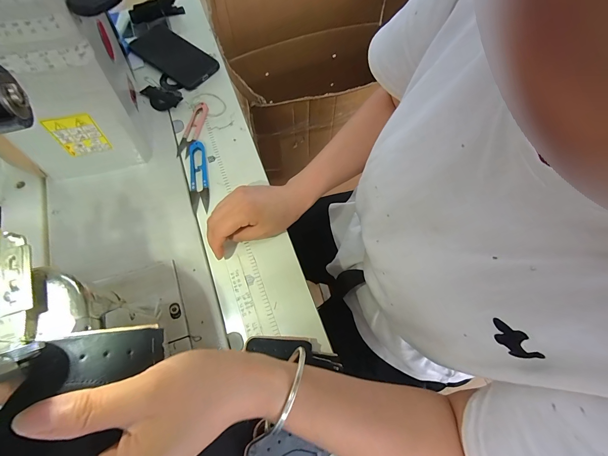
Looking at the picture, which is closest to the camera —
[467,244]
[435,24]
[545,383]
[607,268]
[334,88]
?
[607,268]

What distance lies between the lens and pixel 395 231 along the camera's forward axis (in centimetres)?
28.8

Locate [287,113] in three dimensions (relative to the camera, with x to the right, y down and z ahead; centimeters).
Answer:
(-3.9, -26.7, 66.8)

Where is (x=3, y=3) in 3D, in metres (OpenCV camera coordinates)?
(-0.234, -0.175, 0.224)

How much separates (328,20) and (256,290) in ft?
3.66

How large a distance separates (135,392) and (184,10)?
0.67 m

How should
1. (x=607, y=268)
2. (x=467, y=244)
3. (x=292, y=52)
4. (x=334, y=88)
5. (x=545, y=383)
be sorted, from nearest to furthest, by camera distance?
(x=607, y=268) < (x=545, y=383) < (x=467, y=244) < (x=292, y=52) < (x=334, y=88)

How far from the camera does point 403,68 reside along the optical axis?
0.31 metres

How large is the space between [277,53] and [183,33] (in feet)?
2.18

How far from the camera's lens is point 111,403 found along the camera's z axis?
0.15m

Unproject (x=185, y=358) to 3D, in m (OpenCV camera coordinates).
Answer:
(-0.074, 0.081, 0.179)

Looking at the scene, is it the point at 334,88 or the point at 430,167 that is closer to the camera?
the point at 430,167

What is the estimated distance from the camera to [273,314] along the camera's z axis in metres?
0.36

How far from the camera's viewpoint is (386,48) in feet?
1.04

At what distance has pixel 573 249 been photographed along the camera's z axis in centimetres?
15.7

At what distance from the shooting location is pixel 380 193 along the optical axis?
0.30 meters

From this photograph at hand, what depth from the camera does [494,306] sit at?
0.19 m

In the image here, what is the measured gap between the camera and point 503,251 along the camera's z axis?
0.633ft

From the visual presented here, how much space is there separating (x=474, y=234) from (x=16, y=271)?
303mm

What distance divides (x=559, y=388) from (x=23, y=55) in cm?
47.3

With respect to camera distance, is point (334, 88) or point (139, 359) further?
point (334, 88)

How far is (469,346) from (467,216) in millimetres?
100

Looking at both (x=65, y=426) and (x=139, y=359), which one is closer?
(x=65, y=426)
